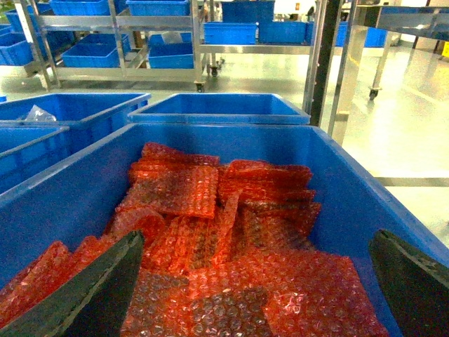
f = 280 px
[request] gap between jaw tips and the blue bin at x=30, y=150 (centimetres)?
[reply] 43.4 cm
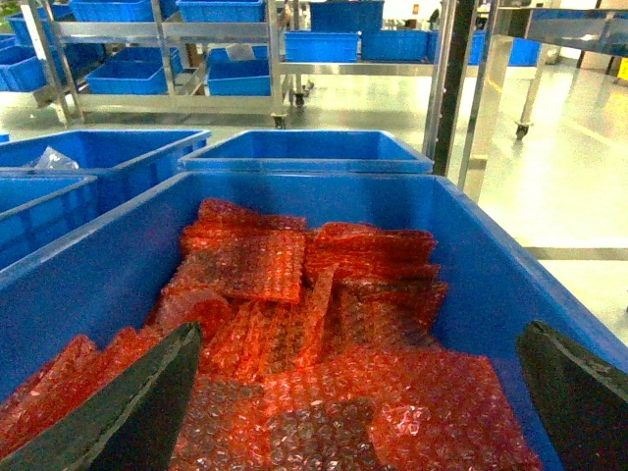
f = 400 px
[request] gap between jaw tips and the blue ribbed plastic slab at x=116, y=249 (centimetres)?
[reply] 30.6 cm
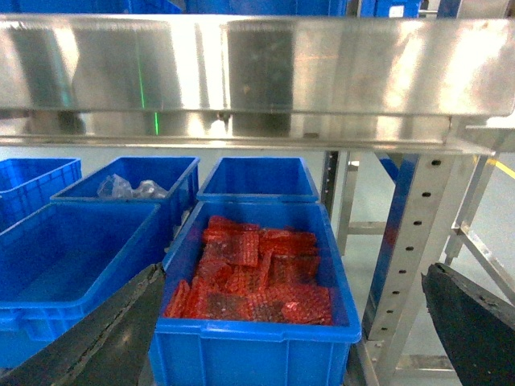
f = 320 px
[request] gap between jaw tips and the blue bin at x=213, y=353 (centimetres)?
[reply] 44.8 cm
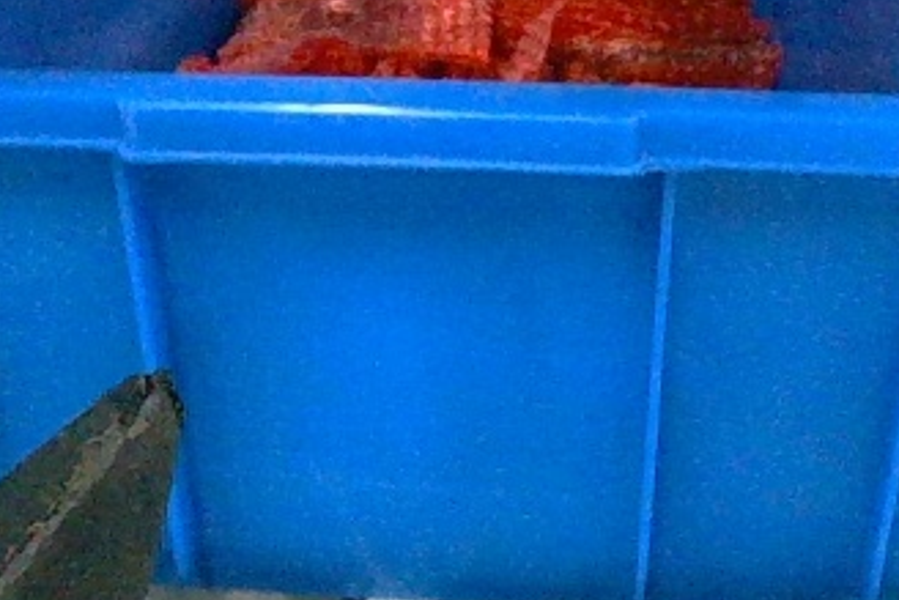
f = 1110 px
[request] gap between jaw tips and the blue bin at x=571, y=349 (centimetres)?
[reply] 18.2 cm
